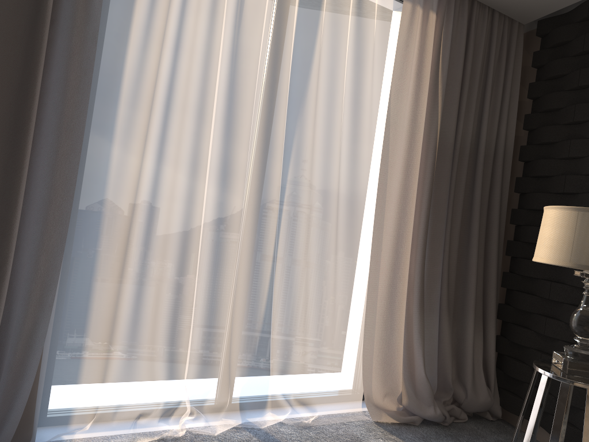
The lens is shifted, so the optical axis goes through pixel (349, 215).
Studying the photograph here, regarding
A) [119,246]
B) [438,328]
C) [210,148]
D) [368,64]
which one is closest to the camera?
[119,246]

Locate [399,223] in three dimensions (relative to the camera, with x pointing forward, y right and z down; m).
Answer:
(2.84, 0.28, 0.04)

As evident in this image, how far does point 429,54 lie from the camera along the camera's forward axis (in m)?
2.86

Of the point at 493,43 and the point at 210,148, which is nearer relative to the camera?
the point at 210,148

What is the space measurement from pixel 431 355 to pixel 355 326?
19.1 inches

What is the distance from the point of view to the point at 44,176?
1.87 metres

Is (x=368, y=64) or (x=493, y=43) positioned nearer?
(x=368, y=64)

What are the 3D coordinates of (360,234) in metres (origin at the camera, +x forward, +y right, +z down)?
(2.75, 0.06, 0.10)

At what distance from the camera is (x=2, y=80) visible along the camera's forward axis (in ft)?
5.82

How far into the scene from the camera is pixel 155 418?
2.27 metres

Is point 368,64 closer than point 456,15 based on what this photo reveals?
Yes

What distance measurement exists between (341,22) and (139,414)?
6.88 ft

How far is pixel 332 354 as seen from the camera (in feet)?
8.94

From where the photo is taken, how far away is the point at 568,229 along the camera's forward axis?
189cm

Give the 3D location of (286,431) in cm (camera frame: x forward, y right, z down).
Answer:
(249, -32, 106)

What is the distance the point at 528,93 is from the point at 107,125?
2.42 m

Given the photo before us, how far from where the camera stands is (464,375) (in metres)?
2.95

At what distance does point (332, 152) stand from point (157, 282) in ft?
3.46

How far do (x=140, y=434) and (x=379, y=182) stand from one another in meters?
1.66

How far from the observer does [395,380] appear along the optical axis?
9.21ft

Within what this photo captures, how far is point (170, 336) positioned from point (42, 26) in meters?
1.32

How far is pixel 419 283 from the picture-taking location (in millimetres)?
2804

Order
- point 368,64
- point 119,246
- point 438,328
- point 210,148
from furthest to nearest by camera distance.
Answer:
1. point 438,328
2. point 368,64
3. point 210,148
4. point 119,246
